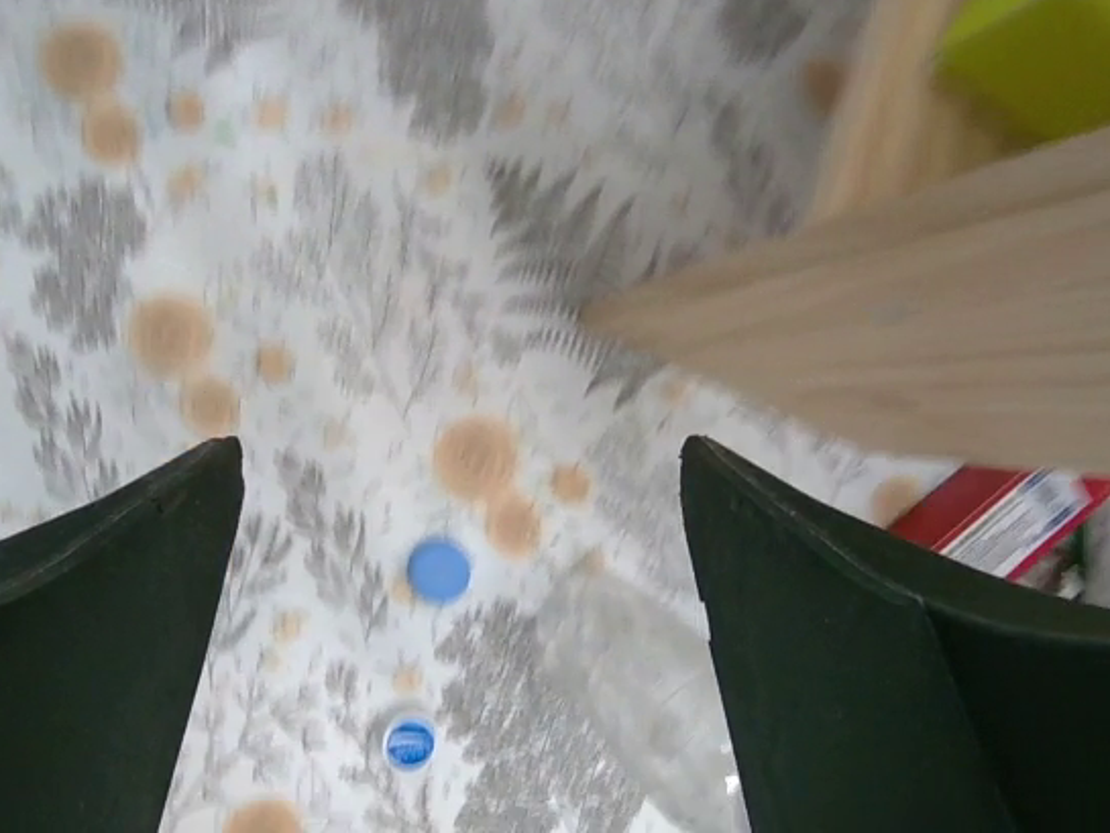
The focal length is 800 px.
- how wide would u say the blue bottle cap at x=410, y=740 is
- Around 2.7 centimeters across.
- which is nearer, the blue bottle cap at x=410, y=740 or the green box
- Going with the green box.
